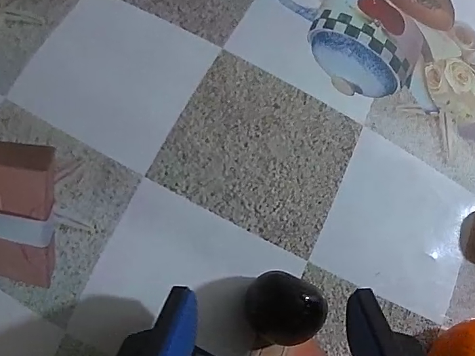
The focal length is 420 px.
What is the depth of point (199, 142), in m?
0.153
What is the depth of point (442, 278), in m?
0.165
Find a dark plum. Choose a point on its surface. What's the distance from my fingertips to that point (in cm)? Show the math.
Where the fingertips would meet: pixel (266, 296), depth ≈ 13.1 cm
Dark plum: pixel (286, 308), depth ≈ 12.7 cm
Forward = object depth - fingertip depth = 12.7 - 13.1 = -0.4 cm
Right of the fingertips ≈ 0.6 cm
Down from the fingertips ≈ 0.3 cm
Total distance = √(forward² + right² + down²) = √((-0.4)² + 0.6² + 0.3²) = 0.8 cm
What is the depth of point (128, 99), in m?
0.150
